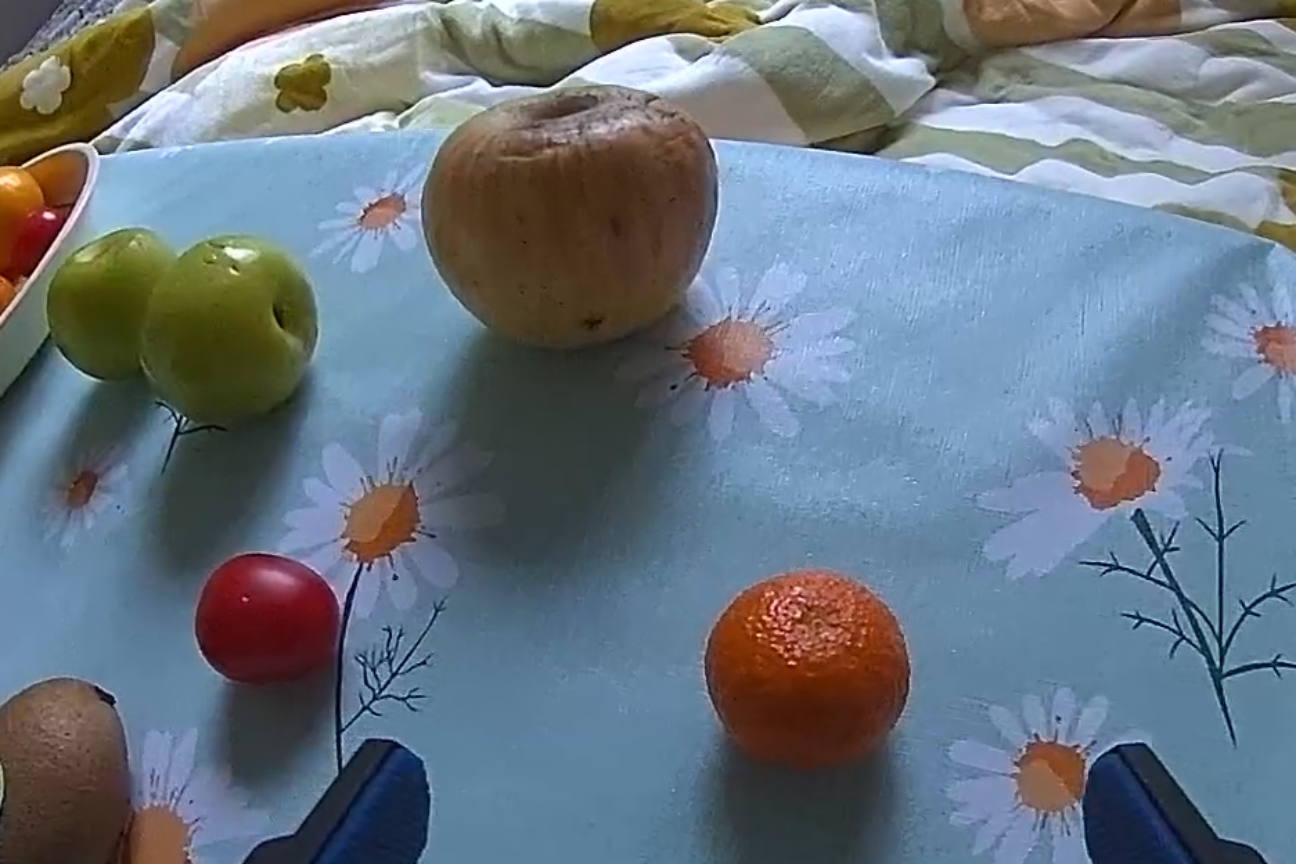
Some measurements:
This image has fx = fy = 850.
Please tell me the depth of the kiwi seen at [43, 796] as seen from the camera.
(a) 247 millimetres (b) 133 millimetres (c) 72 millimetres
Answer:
b
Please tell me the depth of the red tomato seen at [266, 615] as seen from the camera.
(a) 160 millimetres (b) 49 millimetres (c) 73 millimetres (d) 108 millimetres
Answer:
a
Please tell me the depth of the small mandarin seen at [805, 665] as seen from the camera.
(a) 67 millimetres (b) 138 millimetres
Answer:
b
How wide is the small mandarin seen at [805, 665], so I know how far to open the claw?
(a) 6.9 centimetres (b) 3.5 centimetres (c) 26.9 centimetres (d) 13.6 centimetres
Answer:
b
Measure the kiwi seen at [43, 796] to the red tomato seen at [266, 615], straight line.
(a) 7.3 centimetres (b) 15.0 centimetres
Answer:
a
